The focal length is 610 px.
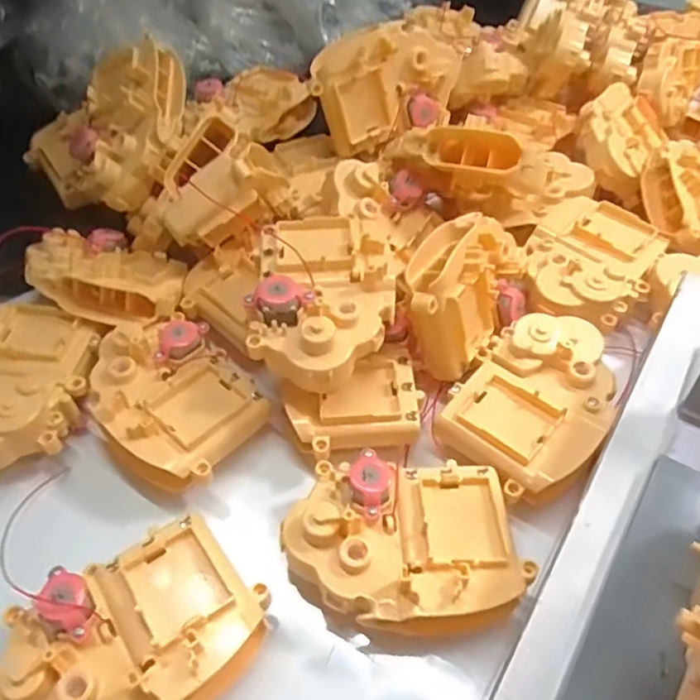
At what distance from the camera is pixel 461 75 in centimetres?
42.7

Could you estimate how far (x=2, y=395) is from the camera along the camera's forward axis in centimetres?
29.7

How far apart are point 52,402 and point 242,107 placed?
25.6 cm

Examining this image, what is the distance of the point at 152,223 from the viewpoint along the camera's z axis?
36.2 cm

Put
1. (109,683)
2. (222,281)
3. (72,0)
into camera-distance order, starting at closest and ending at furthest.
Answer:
(109,683) < (222,281) < (72,0)

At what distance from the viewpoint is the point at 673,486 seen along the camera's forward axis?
22.2 cm

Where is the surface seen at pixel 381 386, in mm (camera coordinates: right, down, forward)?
(16, 19, 310)

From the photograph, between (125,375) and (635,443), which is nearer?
(635,443)

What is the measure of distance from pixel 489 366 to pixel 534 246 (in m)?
0.100

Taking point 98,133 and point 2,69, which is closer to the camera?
point 98,133

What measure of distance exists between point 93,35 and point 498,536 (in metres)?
0.420

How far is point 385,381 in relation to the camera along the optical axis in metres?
0.312

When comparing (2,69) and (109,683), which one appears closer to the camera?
(109,683)

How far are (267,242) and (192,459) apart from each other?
0.117 m

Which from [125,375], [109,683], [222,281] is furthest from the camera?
[222,281]

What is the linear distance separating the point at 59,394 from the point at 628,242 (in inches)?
12.98

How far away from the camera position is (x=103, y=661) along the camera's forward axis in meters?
0.232

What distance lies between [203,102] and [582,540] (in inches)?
14.41

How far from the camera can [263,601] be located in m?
0.250

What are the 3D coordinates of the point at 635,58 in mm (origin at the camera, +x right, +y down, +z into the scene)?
(212, -216, 455)

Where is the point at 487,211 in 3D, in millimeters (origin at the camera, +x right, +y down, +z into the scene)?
(88, -89, 394)

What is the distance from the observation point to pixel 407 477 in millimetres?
279

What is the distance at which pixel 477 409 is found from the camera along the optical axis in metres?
0.299
